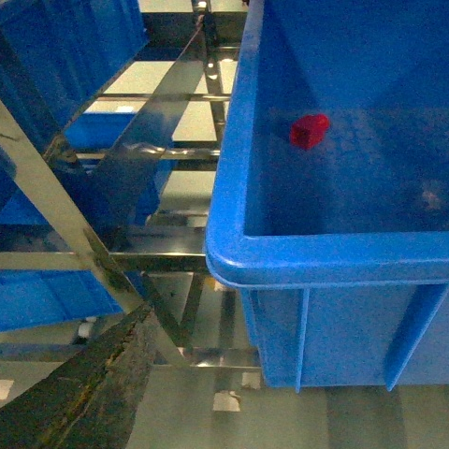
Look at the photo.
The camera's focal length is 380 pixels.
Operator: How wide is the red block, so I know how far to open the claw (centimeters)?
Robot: 4.9
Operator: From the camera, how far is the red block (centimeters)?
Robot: 51.8
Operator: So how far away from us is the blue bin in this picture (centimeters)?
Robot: 15.9
